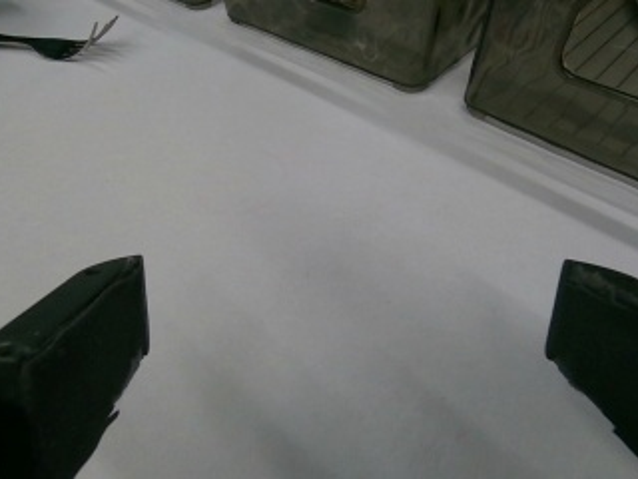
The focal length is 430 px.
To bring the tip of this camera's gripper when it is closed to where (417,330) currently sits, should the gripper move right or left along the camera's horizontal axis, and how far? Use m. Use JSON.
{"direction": "right", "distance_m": 0.026}

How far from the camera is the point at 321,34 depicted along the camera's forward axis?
231mm

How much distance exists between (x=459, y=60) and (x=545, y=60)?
0.072 meters

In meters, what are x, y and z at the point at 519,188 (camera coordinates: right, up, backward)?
(0.079, 0.020, -0.173)

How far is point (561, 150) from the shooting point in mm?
184

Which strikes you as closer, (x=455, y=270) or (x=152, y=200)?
(x=455, y=270)

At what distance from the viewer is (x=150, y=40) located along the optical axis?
26.8 centimetres

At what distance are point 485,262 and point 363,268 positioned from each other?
0.042 metres

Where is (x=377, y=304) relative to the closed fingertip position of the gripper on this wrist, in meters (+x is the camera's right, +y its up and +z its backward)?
(0.015, -0.015, -0.030)

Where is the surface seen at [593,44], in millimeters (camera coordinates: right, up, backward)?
(145, 103, -234)

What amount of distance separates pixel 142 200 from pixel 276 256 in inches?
2.60

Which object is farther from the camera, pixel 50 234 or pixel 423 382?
pixel 50 234

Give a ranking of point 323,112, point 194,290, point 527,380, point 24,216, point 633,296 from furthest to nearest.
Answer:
point 323,112
point 24,216
point 194,290
point 527,380
point 633,296

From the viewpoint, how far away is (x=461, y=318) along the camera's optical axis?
13.8 centimetres

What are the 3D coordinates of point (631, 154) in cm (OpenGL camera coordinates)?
(11.7, 3.2, -16.6)

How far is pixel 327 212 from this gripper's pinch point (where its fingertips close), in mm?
59

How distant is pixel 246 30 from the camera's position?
0.879 feet

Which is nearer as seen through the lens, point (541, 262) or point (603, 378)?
point (603, 378)

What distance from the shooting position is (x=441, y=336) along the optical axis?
0.443 feet

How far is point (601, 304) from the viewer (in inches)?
3.08

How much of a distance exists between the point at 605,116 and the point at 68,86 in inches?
10.35

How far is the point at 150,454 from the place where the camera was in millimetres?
116

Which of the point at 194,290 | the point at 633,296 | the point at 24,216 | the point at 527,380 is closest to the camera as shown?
the point at 633,296

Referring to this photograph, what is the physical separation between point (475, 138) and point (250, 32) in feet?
0.516

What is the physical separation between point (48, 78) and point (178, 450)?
23.3 cm

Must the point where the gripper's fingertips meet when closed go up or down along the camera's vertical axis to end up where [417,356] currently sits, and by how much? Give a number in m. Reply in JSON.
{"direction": "down", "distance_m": 0.028}

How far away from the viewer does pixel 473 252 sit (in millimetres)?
154
